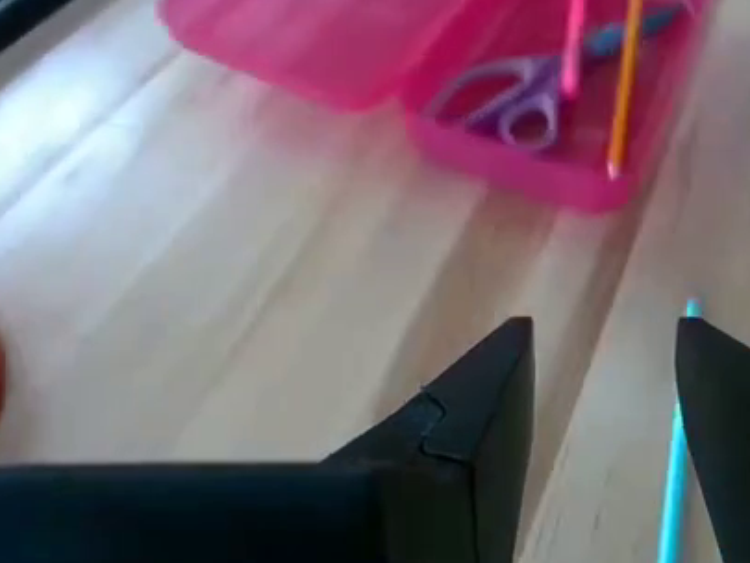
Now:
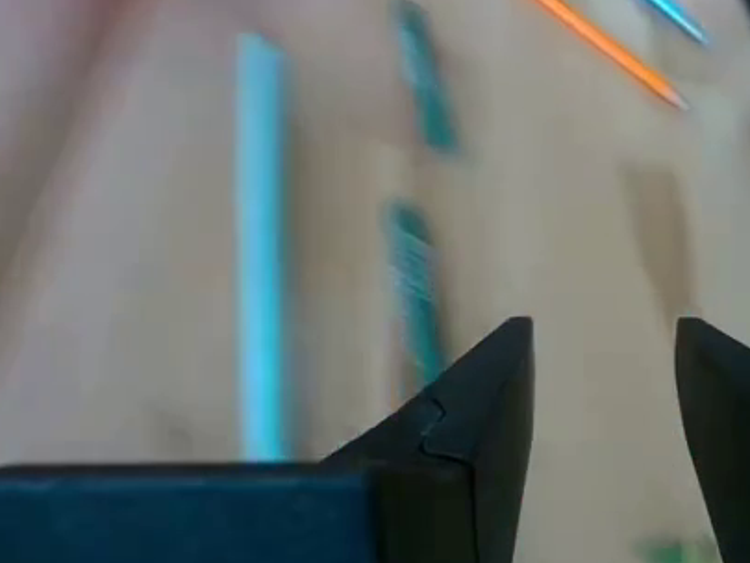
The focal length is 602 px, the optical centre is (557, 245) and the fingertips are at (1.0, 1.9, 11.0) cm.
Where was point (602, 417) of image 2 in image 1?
out of view
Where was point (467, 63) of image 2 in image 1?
out of view
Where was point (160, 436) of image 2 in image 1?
out of view
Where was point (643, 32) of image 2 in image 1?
out of view
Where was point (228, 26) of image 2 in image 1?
[675, 290]
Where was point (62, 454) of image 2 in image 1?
out of view
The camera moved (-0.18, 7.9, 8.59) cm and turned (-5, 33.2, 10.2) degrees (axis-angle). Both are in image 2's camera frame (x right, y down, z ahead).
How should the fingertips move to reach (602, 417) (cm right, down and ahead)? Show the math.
Match in image 1: out of view, so can't triangulate
Estimated depth ≈ 19.4 cm
Right of the camera = (x − centre x) × depth ÷ focal length = (602 − 557) × 19.4 ÷ 602 = 1.5 cm
Down from the camera = (y − centre y) × depth ÷ focal length = (417 − 245) × 19.4 ÷ 602 = 5.5 cm
Offset = (right, down, depth) − fingertips = (1.5, 5.5, 19.4) − (1.0, 1.9, 11.0) = (0.5, 3.6, 8.4) cm
Between the fingers? no
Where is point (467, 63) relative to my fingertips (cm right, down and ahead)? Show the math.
Match in image 1: out of view, so can't triangulate
Estimated depth ≈ 25.7 cm
Right of the camera = (x − centre x) × depth ÷ focal length = (467 − 557) × 25.7 ÷ 602 = -3.8 cm
Down from the camera = (y − centre y) × depth ÷ focal length = (63 − 245) × 25.7 ÷ 602 = -7.8 cm
Offset = (right, down, depth) − fingertips = (-3.8, -7.8, 25.7) − (1.0, 1.9, 11.0) = (-4.8, -9.7, 14.7) cm
Between the fingers? no
